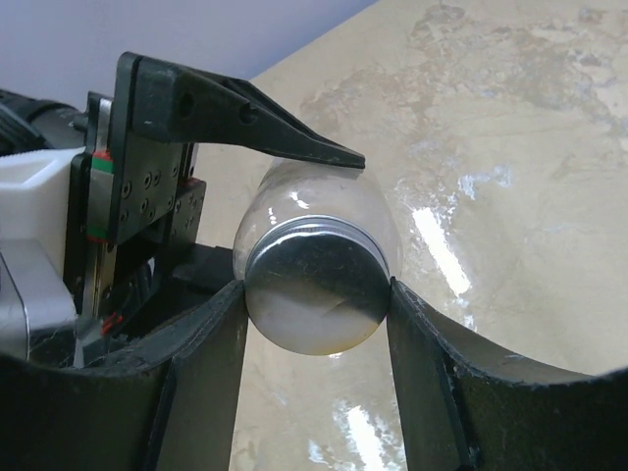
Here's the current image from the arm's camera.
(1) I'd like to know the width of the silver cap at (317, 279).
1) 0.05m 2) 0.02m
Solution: 1
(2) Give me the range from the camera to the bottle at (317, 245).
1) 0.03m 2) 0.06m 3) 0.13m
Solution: 3
